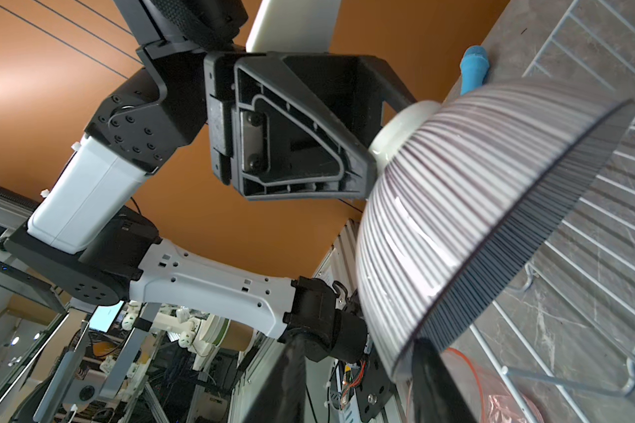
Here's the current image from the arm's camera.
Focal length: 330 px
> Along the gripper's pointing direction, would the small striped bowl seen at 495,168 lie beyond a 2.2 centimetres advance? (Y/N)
N
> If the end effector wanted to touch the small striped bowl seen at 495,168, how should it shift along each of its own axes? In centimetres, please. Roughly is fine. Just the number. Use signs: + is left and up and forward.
-3, 5, 1
